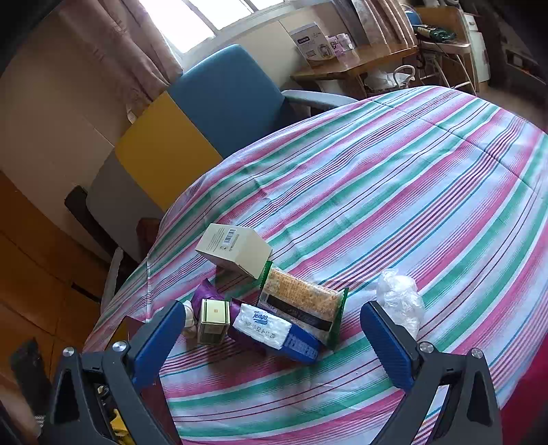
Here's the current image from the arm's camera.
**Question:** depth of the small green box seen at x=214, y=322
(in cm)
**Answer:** It's about 19.8 cm away.

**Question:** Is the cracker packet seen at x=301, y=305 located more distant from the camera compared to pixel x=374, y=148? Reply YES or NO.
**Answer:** NO

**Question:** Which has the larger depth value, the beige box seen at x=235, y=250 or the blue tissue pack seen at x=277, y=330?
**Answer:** The farther one is the beige box.

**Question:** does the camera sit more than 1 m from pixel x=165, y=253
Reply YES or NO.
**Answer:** NO

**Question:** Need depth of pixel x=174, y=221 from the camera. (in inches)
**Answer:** I'd say 17.1 in.

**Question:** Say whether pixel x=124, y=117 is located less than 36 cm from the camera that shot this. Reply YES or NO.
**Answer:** NO

